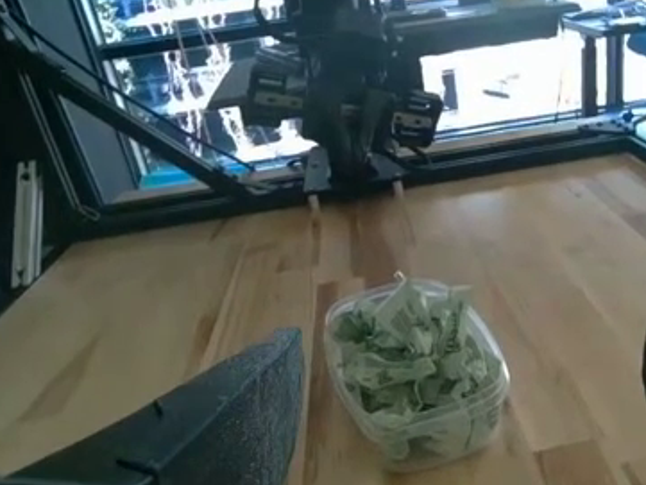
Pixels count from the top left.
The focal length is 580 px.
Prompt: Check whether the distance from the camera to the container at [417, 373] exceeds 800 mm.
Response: No.

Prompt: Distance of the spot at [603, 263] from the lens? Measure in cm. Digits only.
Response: 47.7

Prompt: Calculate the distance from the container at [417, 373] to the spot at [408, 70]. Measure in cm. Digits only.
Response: 32.6

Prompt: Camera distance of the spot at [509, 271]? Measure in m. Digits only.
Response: 0.502

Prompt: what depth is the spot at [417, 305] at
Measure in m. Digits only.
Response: 0.357

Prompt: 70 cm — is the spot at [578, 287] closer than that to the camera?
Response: Yes.

